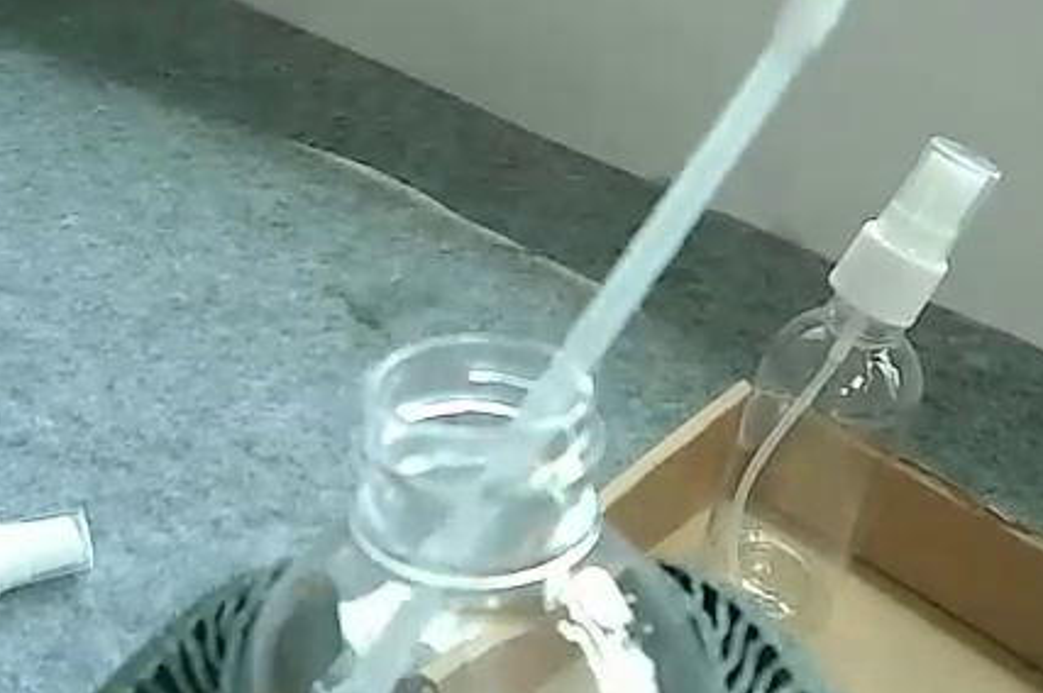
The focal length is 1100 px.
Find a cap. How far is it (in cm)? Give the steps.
Location: (892, 267)
Edges: (864, 310), (970, 152)
Apparent span = sqrt((970 - 864)^2 + (310 - 152)^2) = 190 px
Real span: about 4.3 cm
Distance from the camera = focal length * real span / apparent span = 1100 * 4.3 / 190 = 24.9 cm
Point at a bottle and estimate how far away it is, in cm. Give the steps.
Location: (839, 379)
Edges: (772, 341), (918, 404)
Apparent span = sqrt((918 - 772)^2 + (404 - 341)^2) = 159 px
Real span: about 4.0 cm
Distance from the camera = focal length * real span / apparent span = 1100 * 4.0 / 159 = 27.7 cm
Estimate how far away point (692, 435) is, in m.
0.331
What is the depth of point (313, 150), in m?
0.524
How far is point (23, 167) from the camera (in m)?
0.484
